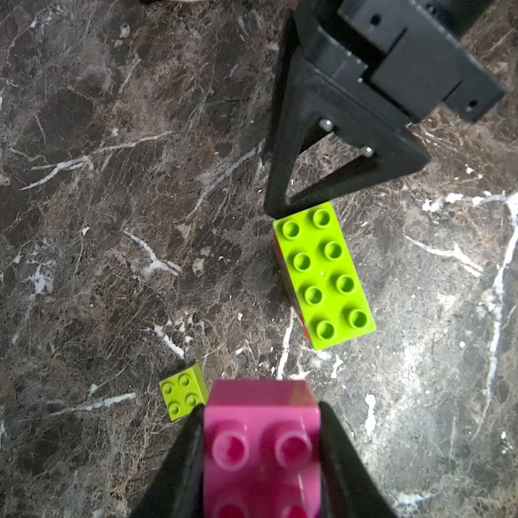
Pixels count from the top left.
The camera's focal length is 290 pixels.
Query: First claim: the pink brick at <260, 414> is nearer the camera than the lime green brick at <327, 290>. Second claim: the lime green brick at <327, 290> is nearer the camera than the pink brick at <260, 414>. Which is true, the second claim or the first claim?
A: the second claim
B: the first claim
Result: B
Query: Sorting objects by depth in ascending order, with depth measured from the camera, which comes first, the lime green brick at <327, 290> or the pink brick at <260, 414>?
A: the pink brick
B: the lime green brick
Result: A
